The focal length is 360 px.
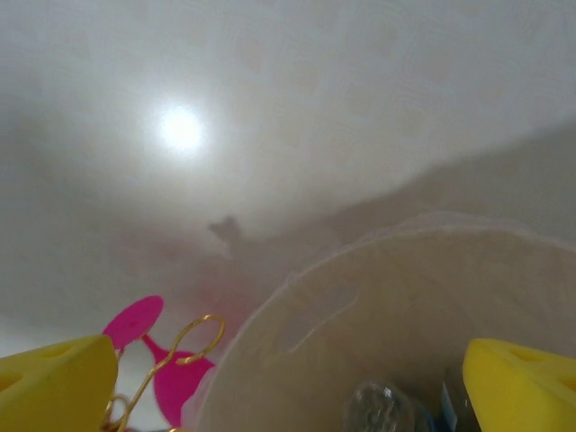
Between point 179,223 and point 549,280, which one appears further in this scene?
point 179,223

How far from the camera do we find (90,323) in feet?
1.641

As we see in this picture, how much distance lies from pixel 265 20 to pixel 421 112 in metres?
0.143

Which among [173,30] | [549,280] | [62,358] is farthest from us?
[173,30]

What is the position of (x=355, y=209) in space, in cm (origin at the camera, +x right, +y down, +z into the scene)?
(6.6, -1.0, 34.6)

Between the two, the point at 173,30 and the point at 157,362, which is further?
the point at 157,362

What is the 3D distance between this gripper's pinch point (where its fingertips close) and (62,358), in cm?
5.3

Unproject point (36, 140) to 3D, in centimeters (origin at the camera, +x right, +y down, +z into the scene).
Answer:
(-24.9, -7.8, 34.8)

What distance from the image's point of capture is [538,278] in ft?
0.774

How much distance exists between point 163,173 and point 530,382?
1.107 ft

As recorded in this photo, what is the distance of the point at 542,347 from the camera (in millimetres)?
264

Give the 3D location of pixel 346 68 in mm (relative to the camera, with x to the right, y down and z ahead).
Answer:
(46, -119, 279)

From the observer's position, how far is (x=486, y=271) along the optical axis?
0.881ft

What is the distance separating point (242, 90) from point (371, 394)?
0.925 feet

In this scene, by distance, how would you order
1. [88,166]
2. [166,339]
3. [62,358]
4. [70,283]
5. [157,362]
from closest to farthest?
[62,358] → [88,166] → [157,362] → [70,283] → [166,339]

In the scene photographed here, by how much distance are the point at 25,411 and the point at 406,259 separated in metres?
0.278

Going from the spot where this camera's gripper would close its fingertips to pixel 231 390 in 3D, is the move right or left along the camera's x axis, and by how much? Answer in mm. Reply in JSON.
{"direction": "left", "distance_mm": 41}

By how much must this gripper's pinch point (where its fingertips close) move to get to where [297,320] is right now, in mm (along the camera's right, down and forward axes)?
(8, 52, 212)

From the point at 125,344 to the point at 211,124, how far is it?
0.226 meters

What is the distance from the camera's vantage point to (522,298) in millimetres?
258

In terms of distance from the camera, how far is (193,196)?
1.183 ft

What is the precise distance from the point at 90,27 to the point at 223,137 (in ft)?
0.445

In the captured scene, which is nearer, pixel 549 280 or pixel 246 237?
pixel 549 280

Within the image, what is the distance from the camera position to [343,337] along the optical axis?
328 millimetres

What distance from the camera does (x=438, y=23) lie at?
10.06 inches

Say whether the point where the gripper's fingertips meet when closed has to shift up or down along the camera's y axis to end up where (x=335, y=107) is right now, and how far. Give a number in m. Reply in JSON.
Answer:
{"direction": "up", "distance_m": 0.129}

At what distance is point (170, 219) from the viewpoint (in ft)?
1.247
